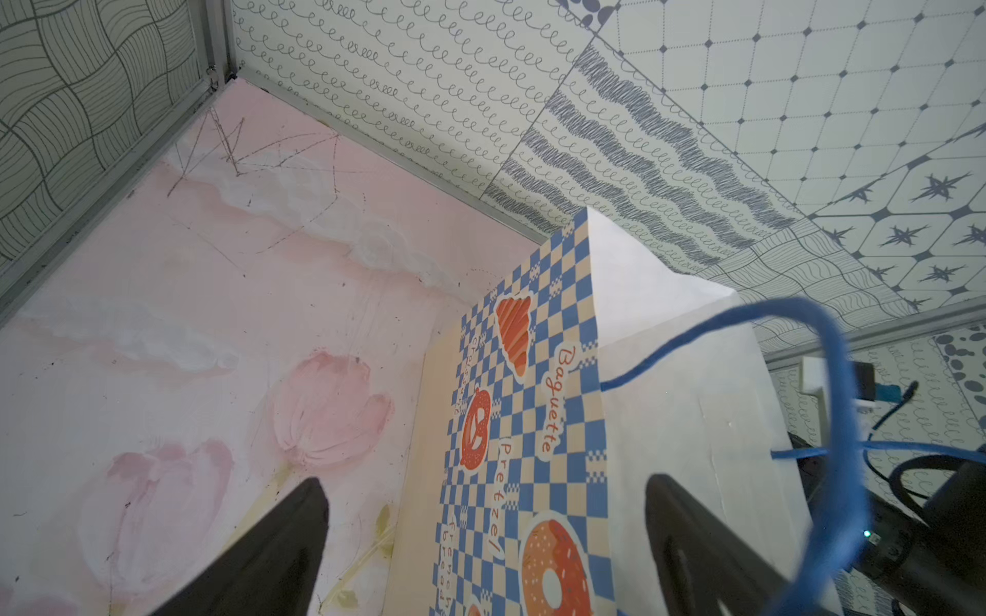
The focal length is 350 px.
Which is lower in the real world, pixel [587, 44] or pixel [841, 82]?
Pixel [587, 44]
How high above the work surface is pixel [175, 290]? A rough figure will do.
0 mm
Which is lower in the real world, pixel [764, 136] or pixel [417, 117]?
Pixel [417, 117]
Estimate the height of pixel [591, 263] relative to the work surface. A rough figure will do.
274 mm
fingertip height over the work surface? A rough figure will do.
296 mm
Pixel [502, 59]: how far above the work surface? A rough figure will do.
183 mm
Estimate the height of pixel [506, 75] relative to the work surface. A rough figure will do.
171 mm
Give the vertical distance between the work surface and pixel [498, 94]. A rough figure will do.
147 mm
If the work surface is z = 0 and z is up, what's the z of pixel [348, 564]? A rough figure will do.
0 mm
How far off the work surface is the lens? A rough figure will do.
391 mm
